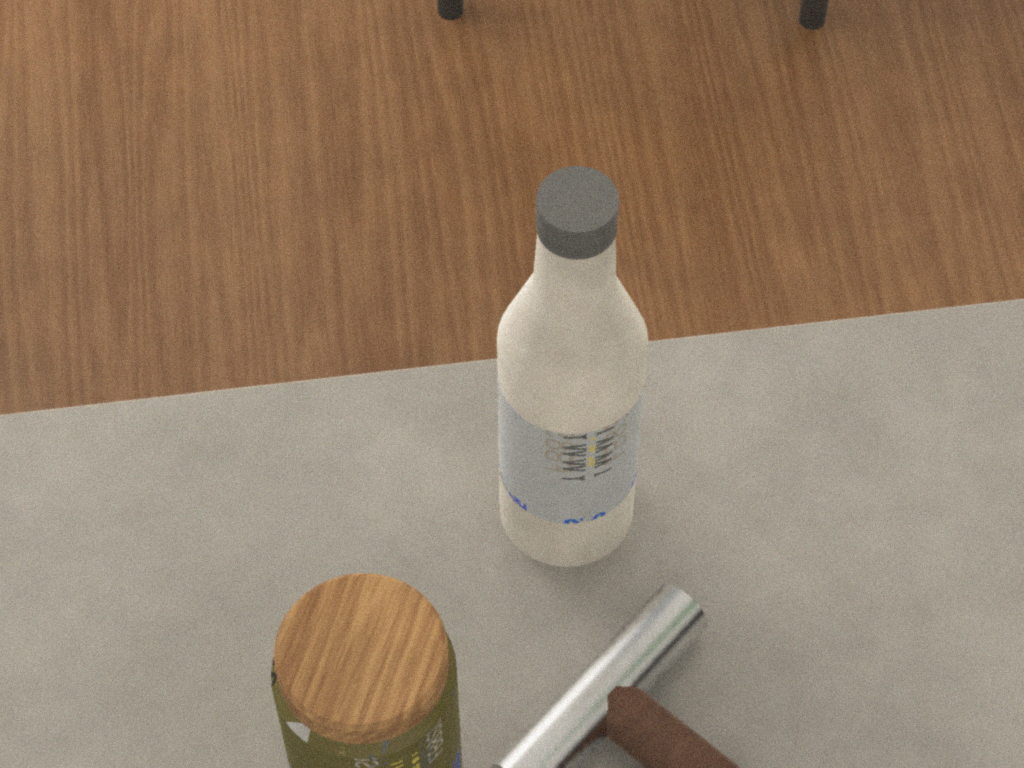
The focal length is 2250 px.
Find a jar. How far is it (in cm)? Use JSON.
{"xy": [366, 678], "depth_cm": 80.7}
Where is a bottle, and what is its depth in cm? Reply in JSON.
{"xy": [571, 381], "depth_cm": 87.0}
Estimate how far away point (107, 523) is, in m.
1.006
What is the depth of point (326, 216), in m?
2.227
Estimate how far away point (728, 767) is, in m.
0.918
